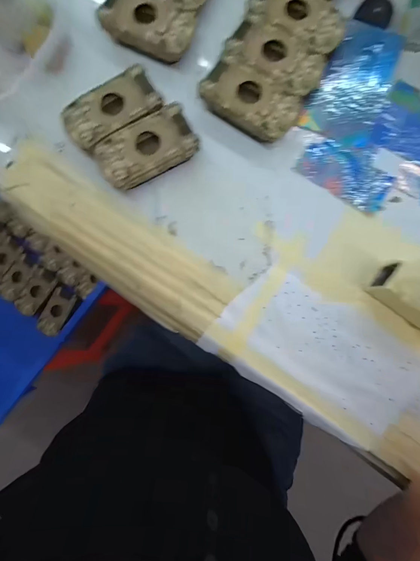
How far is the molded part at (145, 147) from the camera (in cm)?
25.1
